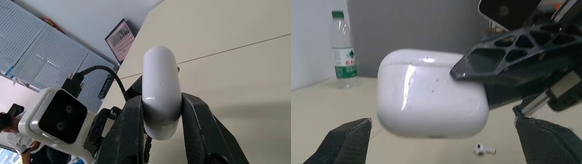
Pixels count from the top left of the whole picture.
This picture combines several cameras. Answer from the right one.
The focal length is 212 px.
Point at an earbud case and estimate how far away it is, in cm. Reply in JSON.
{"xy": [428, 102], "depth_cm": 9.2}
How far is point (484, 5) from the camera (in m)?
0.157
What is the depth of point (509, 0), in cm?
14.5
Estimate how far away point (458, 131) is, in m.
0.095
